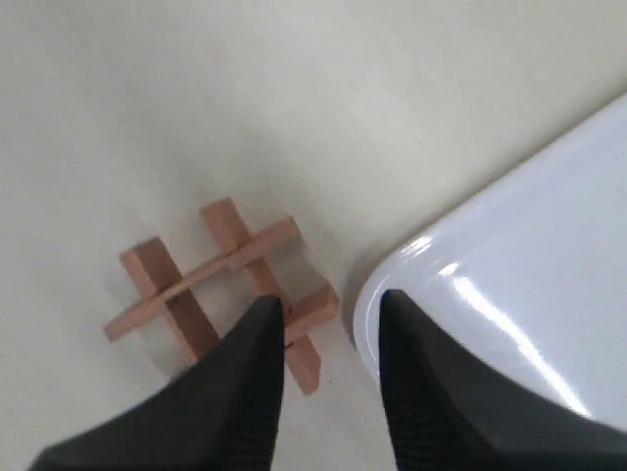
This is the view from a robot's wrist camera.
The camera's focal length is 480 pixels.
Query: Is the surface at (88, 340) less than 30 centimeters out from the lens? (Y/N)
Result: Y
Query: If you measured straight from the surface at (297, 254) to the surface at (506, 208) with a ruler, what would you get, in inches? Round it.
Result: Best guess: 3 inches.
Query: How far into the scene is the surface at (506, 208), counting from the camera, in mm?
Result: Roughly 185 millimeters.
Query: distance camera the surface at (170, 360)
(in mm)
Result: 198 millimeters from the camera.
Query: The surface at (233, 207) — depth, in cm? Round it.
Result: It's 19 centimeters away.
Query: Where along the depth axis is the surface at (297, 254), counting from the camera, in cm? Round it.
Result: Approximately 19 centimeters.
